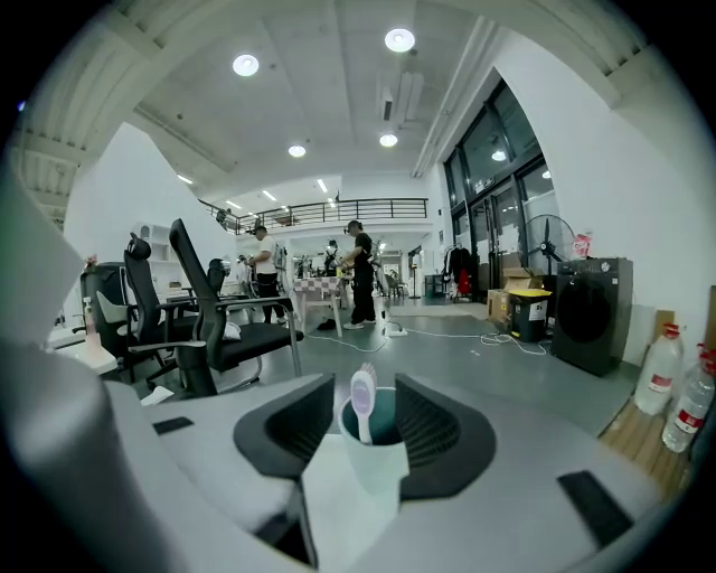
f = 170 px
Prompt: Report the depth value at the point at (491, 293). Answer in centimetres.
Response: Approx. 228 centimetres

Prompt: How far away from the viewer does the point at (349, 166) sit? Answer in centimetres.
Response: Approx. 562 centimetres

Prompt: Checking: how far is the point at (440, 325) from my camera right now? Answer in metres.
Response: Approx. 2.42 metres

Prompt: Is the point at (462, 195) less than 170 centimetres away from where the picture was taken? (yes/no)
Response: No

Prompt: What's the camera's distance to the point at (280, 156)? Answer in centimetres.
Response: Approx. 516 centimetres

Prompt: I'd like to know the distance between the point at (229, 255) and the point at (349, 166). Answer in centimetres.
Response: Approx. 522 centimetres

